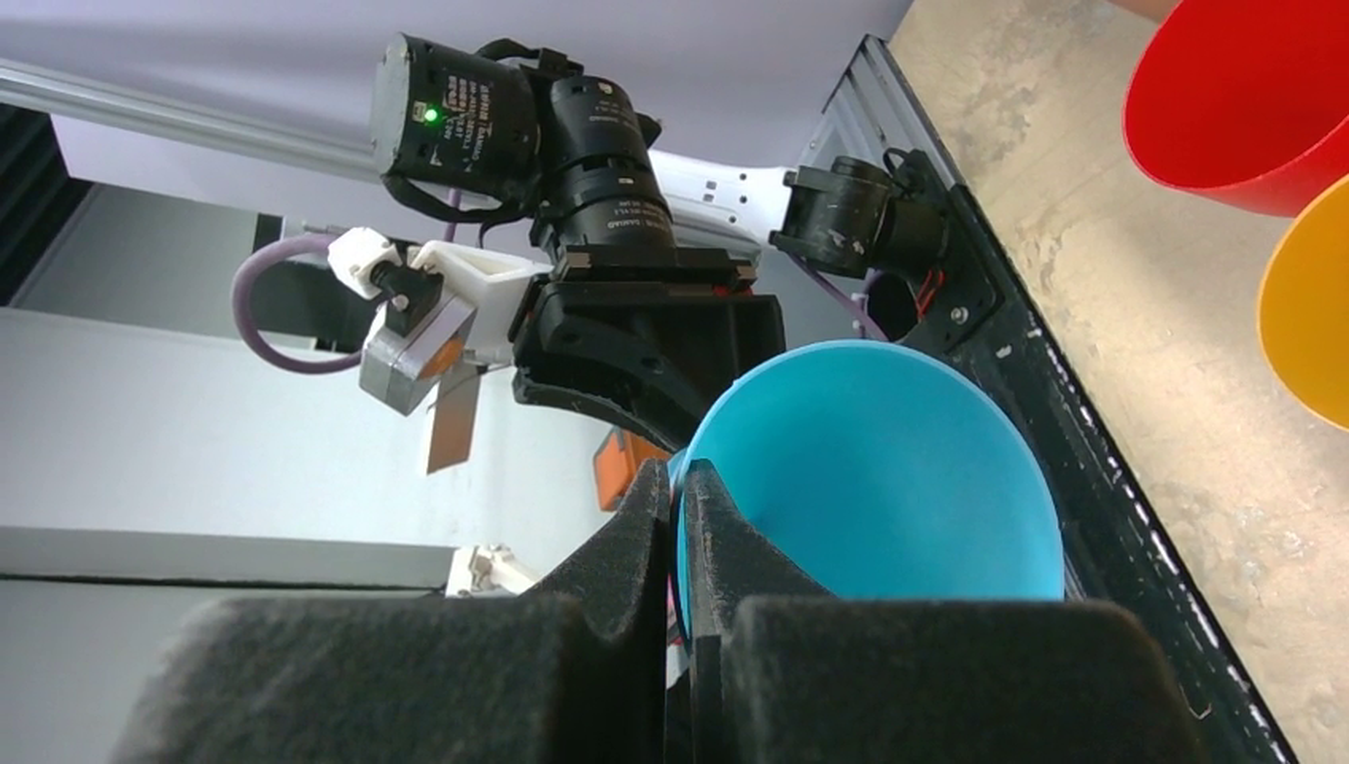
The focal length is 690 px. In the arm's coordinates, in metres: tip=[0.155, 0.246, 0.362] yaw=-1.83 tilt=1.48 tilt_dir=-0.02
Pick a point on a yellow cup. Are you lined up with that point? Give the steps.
Yellow cup: pixel (1305, 287)
Spot straight below the gripper: (808, 478)
Gap right in the picture ≈ 0.034 m
Gap up in the picture ≈ 0.069 m
Picture right, in the arm's axes = (cos(yaw), sin(yaw)) = (cos(-1.83), sin(-1.83)) = (-0.256, -0.967)
Picture up, in the arm's axes = (-sin(yaw), cos(yaw)) = (0.967, -0.256)
Move = gap right × picture right + gap up × picture up = 0.034 × (-0.256, -0.967) + 0.069 × (0.967, -0.256) = (0.058, -0.051) m
New position = tip + move = (0.155, 0.246) + (0.058, -0.051) = (0.213, 0.195) m
Distance to move = √(0.058² + (-0.051)²) = 0.077 m
Lined up (within 0.02 m)? 0.077 ≥ 0.02, so no
